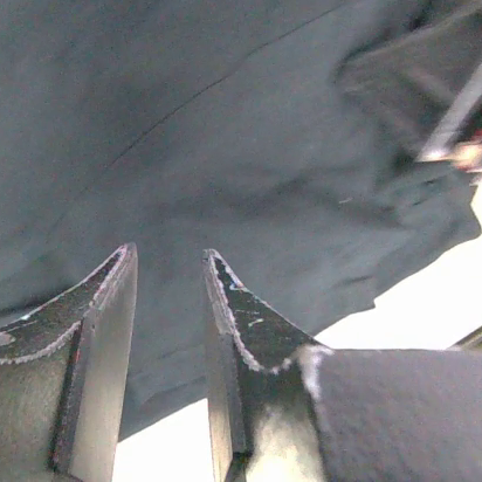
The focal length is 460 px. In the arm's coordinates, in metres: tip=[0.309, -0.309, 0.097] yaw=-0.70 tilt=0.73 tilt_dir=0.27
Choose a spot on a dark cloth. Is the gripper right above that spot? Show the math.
Dark cloth: at (165, 95)
Where the gripper would land: (96, 194)
Gap right in the image ≈ 0.035 m
Gap up in the image ≈ 0.047 m
Image right, in the arm's axes = (cos(yaw), sin(yaw)) = (cos(-0.70), sin(-0.70)) = (0.765, -0.644)
Image up, in the arm's axes = (-sin(yaw), cos(yaw)) = (0.644, 0.765)
Move = gap right * image right + gap up * image up = 0.035 * (0.765, -0.644) + 0.047 * (0.644, 0.765) = (0.057, 0.013) m
Goal = tip + move = (0.309, -0.309) + (0.057, 0.013) = (0.366, -0.296) m
Length of the move = sqrt(0.057^2 + 0.013^2) = 0.058 m
Lined up (within 0.02 m)? 0.058 >= 0.02, so no
